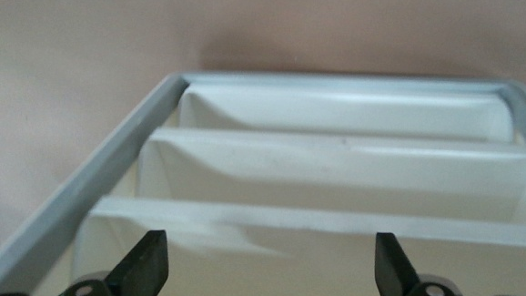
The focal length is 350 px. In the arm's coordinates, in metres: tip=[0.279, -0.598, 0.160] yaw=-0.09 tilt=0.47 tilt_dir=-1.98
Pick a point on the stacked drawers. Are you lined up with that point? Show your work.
Stacked drawers: at (328, 160)
Spot straight below the gripper: (275, 237)
Gap right in the picture ≈ 0.021 m
Gap up in the picture ≈ -0.002 m
Picture right, in the arm's axes = (cos(yaw), sin(yaw)) = (cos(-0.09), sin(-0.09)) = (0.996, -0.090)
Picture up, in the arm's axes = (-sin(yaw), cos(yaw)) = (0.090, 0.996)
Move = gap right × picture right + gap up × picture up = 0.021 × (0.996, -0.090) + (-0.002) × (0.090, 0.996) = (0.021, -0.004) m
Goal = tip + move = (0.279, -0.598) + (0.021, -0.004) = (0.300, -0.602) m
Length of the move = √(0.021² + (-0.004)²) = 0.021 m
Lined up (within 0.02 m)? 0.021 ≥ 0.02, so no
